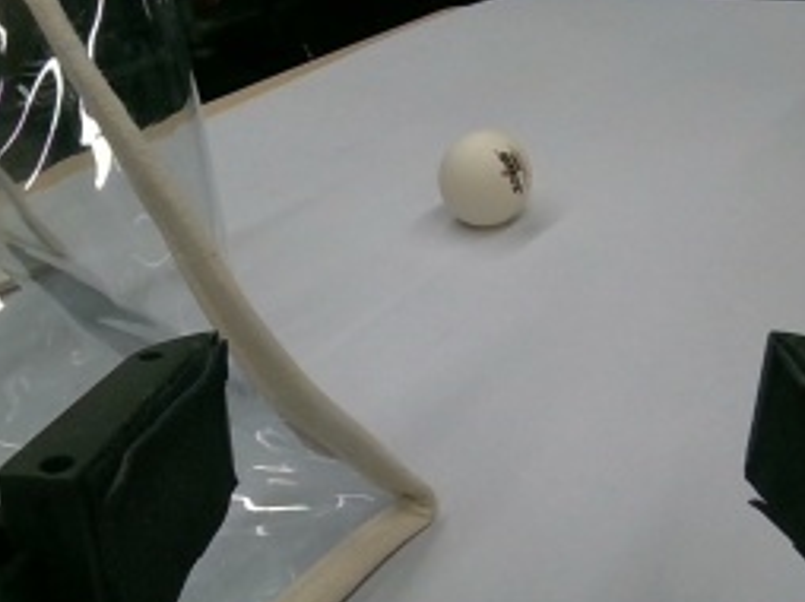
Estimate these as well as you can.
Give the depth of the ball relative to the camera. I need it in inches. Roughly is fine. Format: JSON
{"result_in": 11}
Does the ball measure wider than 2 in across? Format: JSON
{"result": false}
